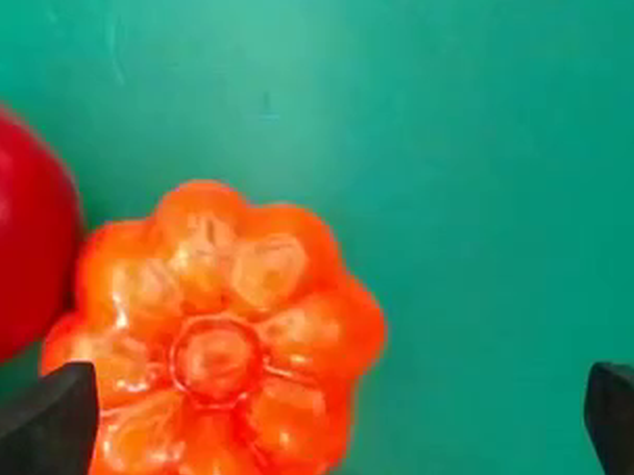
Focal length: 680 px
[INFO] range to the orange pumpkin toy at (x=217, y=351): 15 centimetres.
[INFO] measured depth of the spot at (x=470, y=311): 21 centimetres.
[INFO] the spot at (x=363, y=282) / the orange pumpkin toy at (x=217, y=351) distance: 7 centimetres.
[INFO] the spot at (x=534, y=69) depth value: 21 centimetres.
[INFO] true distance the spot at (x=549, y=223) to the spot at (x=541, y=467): 8 centimetres.
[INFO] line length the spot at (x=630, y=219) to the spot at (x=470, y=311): 6 centimetres.
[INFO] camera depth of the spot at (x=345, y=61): 20 centimetres.
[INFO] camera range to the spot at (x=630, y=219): 22 centimetres.
